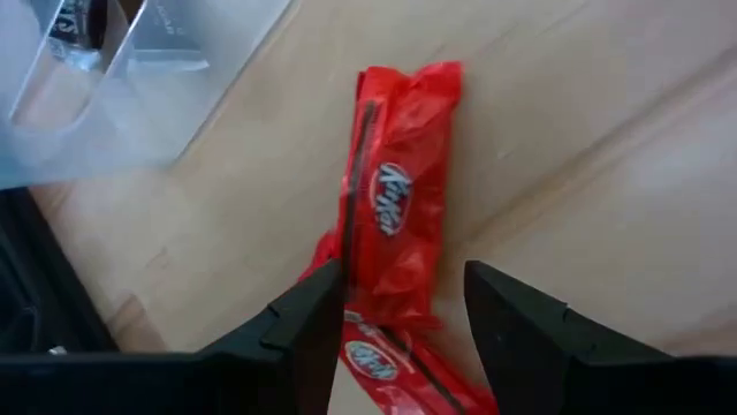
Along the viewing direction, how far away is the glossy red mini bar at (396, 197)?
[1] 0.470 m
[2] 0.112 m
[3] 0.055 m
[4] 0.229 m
[2]

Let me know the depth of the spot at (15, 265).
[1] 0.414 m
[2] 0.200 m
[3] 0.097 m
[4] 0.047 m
[2]

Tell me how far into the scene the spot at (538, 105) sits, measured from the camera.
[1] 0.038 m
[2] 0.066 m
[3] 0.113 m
[3]

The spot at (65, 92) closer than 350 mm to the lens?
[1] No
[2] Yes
[2]

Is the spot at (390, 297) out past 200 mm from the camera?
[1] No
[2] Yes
[1]

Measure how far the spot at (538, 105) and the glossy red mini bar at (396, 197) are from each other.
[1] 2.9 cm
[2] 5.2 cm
[2]

